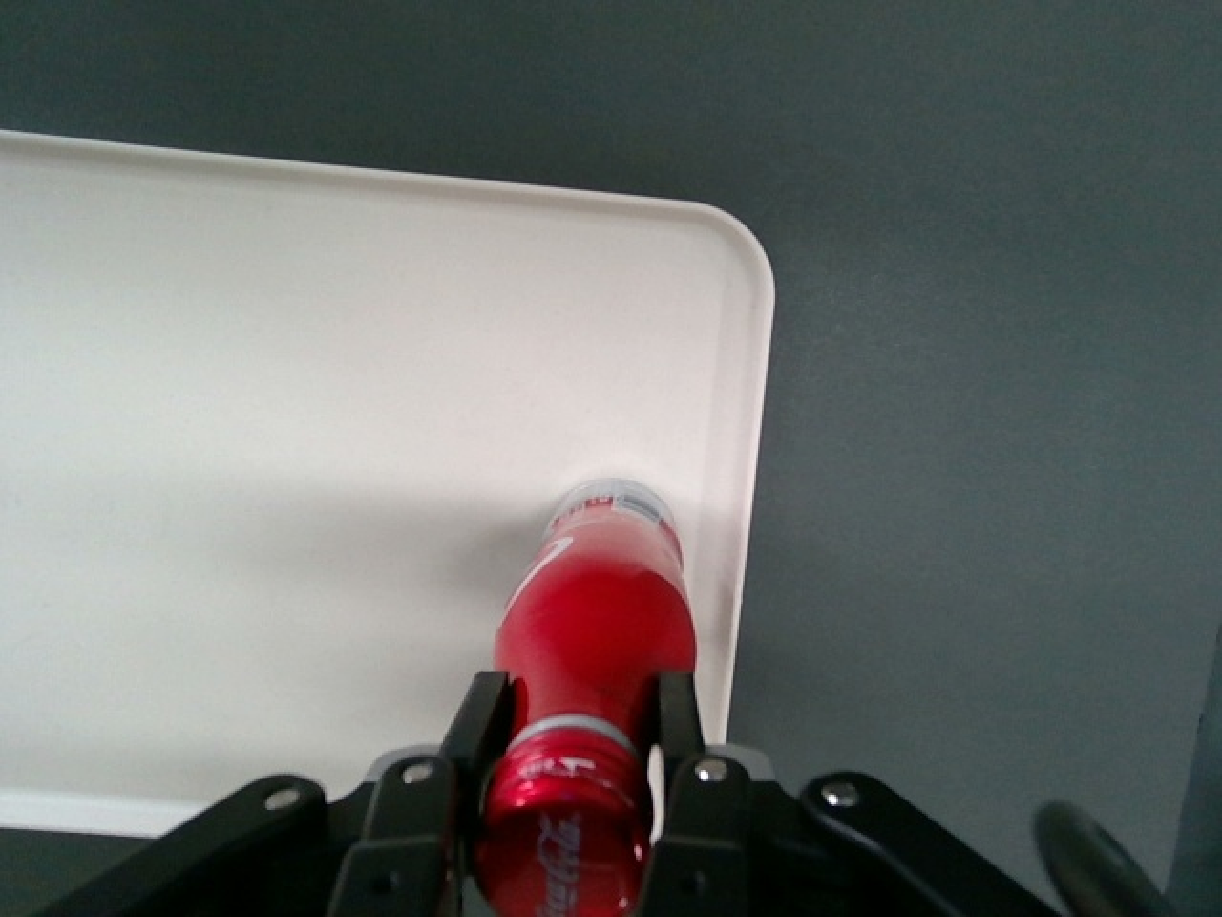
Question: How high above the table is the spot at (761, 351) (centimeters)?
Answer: It's 0.0 centimeters up.

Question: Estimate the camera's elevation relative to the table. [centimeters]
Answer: It's 28.6 centimeters up.

